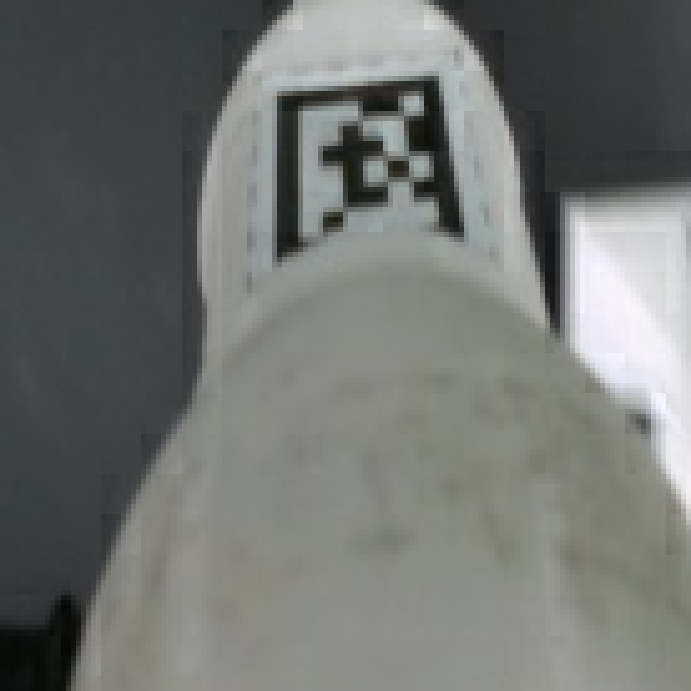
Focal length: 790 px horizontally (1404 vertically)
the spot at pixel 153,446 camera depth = 259 millimetres
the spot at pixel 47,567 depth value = 263 millimetres
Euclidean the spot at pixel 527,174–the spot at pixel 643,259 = 38 millimetres
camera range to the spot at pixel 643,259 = 239 millimetres
